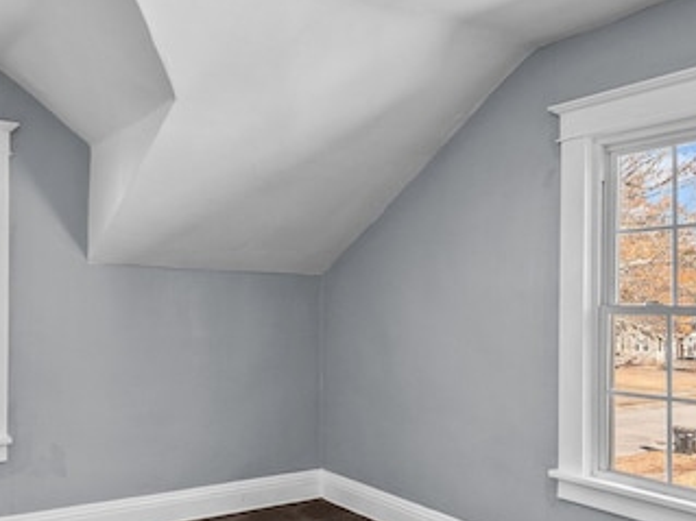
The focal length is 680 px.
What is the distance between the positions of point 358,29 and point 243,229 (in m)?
1.28

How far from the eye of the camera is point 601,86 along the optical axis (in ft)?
10.7

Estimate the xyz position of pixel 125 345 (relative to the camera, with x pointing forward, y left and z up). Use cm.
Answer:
(367, 125, -48)

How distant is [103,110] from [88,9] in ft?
1.99

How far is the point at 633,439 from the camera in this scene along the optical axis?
313cm

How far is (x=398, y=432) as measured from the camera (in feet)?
13.1

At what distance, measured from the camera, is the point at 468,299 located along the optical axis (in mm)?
3697

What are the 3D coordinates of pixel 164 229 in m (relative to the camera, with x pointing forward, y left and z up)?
(3.52, 0.97, 0.16)

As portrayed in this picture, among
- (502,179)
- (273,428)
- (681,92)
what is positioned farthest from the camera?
(273,428)

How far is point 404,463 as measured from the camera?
3.93 meters

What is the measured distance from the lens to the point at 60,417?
3.37 meters

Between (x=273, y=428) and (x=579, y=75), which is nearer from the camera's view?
(x=579, y=75)

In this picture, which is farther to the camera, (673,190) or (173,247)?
(173,247)

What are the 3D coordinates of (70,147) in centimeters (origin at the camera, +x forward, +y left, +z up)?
(348, 146, 61)

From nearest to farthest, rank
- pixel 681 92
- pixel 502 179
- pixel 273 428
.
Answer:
1. pixel 681 92
2. pixel 502 179
3. pixel 273 428

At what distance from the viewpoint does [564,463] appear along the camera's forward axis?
3.21m

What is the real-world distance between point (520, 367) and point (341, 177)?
1.32 m

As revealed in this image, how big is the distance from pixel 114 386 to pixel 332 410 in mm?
1478

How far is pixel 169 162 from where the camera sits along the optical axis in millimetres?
3107

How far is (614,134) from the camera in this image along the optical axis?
3194 millimetres

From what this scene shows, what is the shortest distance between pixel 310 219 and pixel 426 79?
3.27ft

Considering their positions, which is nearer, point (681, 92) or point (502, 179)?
point (681, 92)

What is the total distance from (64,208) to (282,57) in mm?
1417
